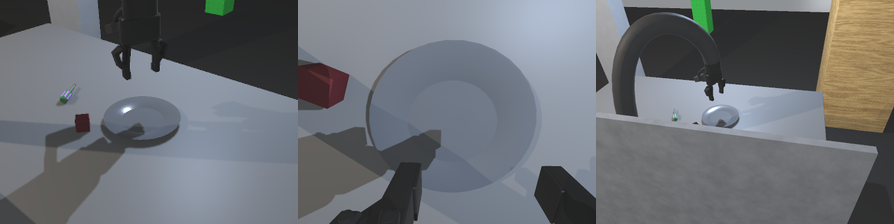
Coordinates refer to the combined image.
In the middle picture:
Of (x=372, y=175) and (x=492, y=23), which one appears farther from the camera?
(x=372, y=175)

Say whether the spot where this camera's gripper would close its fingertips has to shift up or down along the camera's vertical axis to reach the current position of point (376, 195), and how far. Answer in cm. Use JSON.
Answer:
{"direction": "down", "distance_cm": 8.3}

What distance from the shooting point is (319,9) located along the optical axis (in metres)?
0.172

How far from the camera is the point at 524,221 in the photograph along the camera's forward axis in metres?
0.277

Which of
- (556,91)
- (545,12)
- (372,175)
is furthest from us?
(372,175)

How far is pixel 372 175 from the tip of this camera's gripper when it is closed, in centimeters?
19.7

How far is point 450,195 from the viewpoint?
0.258m

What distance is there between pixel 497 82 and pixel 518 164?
0.403ft

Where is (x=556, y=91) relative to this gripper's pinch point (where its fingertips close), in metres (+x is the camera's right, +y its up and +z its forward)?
(0.107, 0.061, 0.102)

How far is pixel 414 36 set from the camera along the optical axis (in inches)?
7.10

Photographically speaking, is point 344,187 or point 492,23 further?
point 344,187

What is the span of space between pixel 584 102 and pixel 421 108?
19.0 cm

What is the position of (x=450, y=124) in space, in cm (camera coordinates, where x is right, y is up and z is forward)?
(0.4, -1.4, 21.2)

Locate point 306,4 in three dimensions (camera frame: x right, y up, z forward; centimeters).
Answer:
(-13.6, 10.4, 17.1)

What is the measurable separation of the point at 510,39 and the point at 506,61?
0.026m

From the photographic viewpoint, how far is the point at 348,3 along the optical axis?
170 mm

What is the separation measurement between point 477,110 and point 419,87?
7.2cm

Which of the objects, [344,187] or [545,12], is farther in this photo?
[344,187]

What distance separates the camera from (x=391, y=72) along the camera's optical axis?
0.179 m

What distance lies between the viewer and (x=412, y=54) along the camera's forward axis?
0.173 meters

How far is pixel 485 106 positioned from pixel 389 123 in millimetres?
113

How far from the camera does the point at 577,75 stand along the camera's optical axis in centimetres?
19.4

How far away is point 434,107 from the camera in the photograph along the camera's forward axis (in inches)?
8.04

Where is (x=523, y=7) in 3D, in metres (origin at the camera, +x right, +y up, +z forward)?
(0.075, 0.102, 0.171)

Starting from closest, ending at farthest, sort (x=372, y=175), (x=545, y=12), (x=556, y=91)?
(x=545, y=12) → (x=556, y=91) → (x=372, y=175)

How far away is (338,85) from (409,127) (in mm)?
86

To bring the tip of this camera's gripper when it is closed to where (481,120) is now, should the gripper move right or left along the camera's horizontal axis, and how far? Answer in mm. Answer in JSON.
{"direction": "right", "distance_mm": 22}
